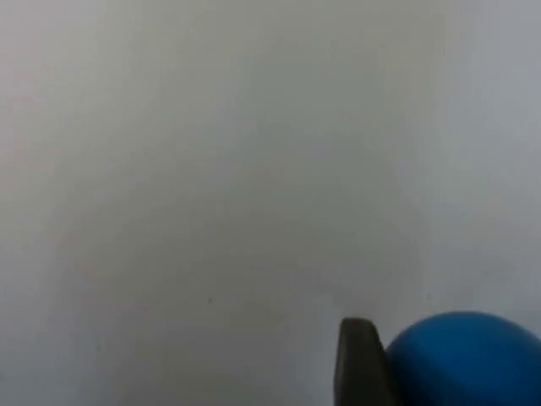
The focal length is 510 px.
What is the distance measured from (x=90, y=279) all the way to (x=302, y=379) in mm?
71

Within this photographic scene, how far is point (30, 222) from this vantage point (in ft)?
0.489

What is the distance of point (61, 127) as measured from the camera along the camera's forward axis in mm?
142

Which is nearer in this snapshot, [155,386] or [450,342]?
[450,342]

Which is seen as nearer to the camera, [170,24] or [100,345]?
[170,24]

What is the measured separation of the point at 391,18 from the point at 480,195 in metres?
0.055

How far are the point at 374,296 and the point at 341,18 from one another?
0.079 meters

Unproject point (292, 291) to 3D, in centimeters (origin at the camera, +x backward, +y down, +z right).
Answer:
(-15.4, 2.2, 0.7)

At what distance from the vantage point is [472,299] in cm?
15.5

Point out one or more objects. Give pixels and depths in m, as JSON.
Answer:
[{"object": "blue ball", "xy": [466, 359], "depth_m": 0.098}]

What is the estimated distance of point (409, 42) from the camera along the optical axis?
0.446ft

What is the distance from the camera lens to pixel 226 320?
0.157 meters

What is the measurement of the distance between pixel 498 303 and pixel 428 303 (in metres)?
0.020

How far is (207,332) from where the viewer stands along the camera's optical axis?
158mm

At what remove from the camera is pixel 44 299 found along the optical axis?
0.155m

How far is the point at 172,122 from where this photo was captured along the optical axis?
142 mm

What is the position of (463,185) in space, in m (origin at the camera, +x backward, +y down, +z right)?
(-0.146, -0.009, 0.055)

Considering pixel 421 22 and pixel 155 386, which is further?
pixel 155 386
